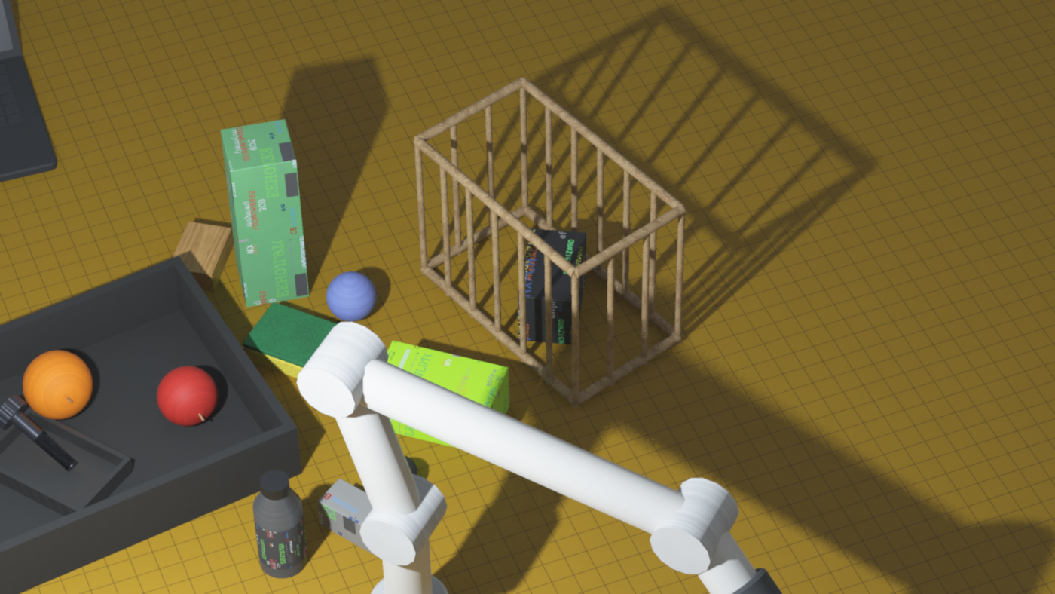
Q: Guess how far the block at pixel (x=205, y=252) is from the lens. Give it in feet.
A: 11.3 feet
Q: From the camera's point of view, is the box at pixel (x=560, y=286) more than 5 feet away? Reply YES or NO.
A: YES
Q: If I'm looking through this camera, how far away is the ball at pixel (x=351, y=296)? Give it in feet.
A: 11.0 feet
Q: What's the length of the vector from the block at pixel (x=205, y=252) to the box at pixel (x=560, y=286)? Give it in feet.
A: 1.4 feet
Q: Need depth of the bottle at pixel (x=279, y=527) from the camera. Give it in feet.
A: 10.1 feet
